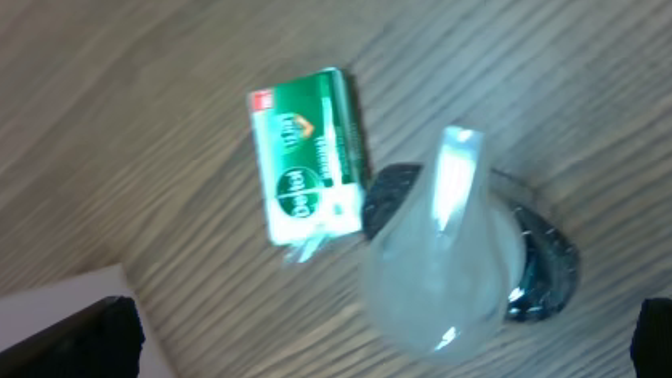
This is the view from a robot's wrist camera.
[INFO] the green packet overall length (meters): 0.09
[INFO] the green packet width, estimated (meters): 0.06
